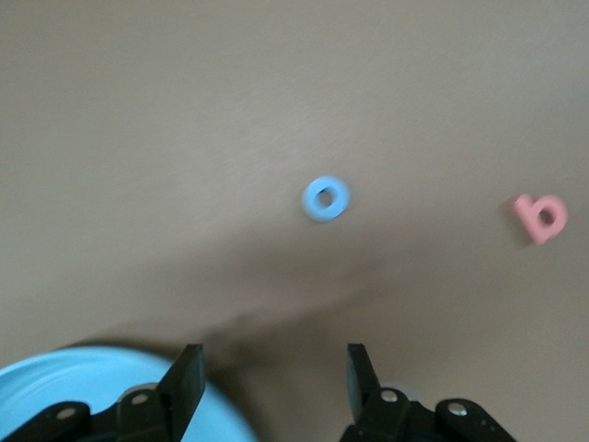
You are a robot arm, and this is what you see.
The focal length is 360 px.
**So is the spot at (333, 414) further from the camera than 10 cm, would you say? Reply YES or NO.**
YES

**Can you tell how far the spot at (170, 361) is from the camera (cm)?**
21.7 cm

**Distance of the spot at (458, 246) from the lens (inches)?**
8.8 in

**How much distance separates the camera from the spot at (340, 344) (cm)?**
22.2 cm

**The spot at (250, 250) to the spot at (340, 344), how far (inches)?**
3.2 in

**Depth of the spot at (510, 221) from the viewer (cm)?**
22.3 cm

